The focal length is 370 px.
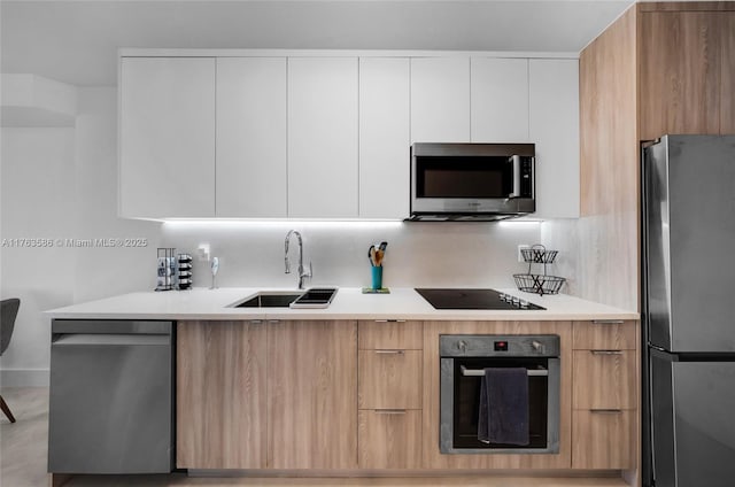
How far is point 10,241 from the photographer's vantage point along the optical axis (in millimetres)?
3027

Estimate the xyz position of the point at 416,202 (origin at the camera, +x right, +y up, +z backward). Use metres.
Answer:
(0.28, 0.24, -2.15)

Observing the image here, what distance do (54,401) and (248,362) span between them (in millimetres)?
919

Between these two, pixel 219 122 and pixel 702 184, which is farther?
pixel 219 122

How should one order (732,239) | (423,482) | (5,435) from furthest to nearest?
(5,435)
(423,482)
(732,239)

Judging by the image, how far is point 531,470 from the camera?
193 cm

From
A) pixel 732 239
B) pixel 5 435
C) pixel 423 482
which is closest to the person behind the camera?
pixel 732 239

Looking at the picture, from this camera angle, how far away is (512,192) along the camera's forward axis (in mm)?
2117

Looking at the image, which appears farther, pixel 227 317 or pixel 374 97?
pixel 374 97

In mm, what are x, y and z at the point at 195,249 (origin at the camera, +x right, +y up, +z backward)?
(-1219, -45, -2641)

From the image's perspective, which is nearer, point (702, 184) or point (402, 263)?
point (702, 184)

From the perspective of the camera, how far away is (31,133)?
9.99ft

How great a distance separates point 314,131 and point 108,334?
150 cm

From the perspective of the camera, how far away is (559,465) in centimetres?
182

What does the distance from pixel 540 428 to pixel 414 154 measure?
1571mm

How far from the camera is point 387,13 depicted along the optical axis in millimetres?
1912

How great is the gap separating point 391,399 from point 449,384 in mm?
294

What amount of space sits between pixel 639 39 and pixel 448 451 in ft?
7.12

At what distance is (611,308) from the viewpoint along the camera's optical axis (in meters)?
1.90

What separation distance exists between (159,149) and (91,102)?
3.97 ft

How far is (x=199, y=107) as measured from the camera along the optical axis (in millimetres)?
2178

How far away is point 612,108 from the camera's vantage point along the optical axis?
6.32ft

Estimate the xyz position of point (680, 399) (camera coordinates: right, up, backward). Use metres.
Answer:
(1.36, -0.68, -1.62)
